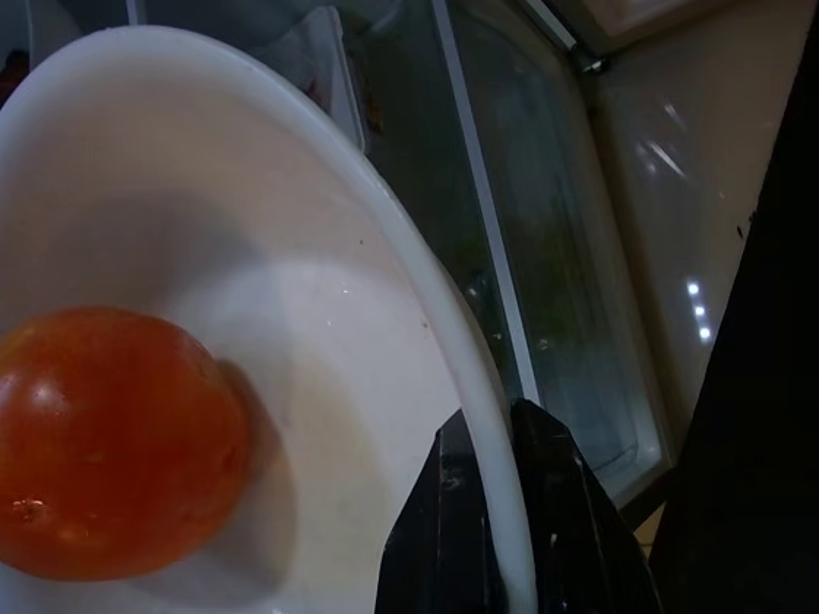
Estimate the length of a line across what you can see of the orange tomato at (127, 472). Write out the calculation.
True size ≈ 5.9 cm
Opposite edges: (127, 310), (127, 578)
Size in the image = 578 - 310 = 268 px
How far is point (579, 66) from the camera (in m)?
0.810
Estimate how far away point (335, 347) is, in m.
0.132
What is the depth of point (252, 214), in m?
0.125
